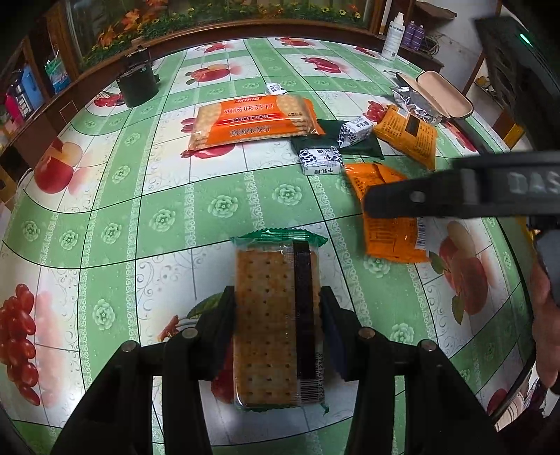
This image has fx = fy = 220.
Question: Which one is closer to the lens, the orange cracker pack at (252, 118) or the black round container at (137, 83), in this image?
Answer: the orange cracker pack

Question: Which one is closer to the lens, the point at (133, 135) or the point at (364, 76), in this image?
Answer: the point at (133, 135)

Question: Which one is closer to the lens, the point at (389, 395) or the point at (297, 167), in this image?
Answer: the point at (389, 395)

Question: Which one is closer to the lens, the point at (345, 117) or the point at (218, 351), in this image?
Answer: the point at (218, 351)

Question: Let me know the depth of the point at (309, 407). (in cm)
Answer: 9.7 cm

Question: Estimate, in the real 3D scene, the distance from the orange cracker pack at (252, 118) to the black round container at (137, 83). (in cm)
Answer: 22.0 cm

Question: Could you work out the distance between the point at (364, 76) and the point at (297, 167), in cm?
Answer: 30.8 cm

